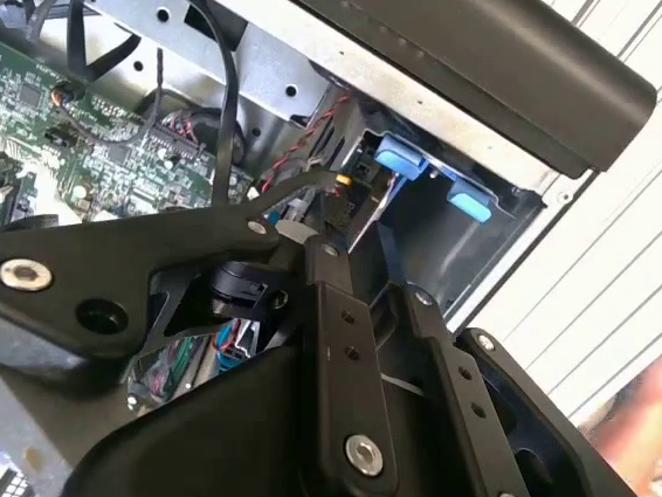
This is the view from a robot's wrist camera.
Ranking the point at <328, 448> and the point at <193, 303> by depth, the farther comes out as the point at <193, 303>.
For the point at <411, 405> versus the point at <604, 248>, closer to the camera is the point at <411, 405>.
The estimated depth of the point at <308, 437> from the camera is 3 inches.
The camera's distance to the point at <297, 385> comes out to 3 inches.
